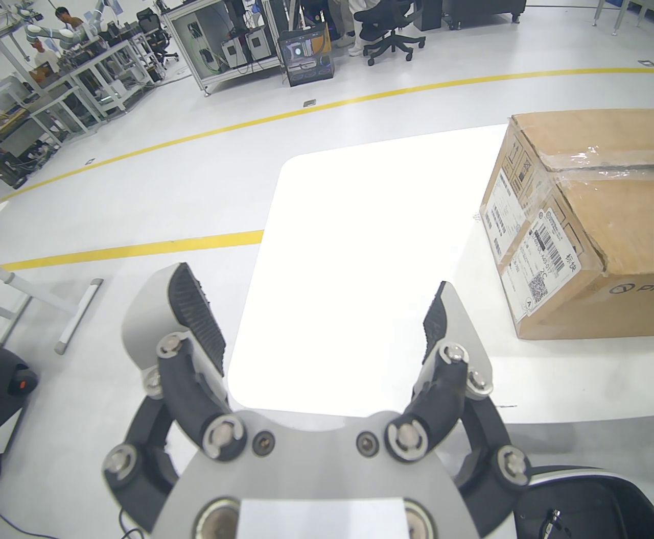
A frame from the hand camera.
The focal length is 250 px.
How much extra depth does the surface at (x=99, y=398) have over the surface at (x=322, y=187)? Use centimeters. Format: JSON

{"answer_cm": 46.8}

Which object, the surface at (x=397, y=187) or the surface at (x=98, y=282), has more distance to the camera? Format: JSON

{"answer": "surface at (x=98, y=282)"}

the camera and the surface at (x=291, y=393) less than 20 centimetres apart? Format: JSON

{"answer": false}

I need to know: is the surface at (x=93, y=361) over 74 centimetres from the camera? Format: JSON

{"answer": true}

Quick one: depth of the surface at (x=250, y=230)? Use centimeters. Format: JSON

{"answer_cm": 147.3}

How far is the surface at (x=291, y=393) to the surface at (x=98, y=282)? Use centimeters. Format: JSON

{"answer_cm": 176.9}

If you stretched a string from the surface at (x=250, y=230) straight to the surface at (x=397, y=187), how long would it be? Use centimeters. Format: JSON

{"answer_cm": 113.1}

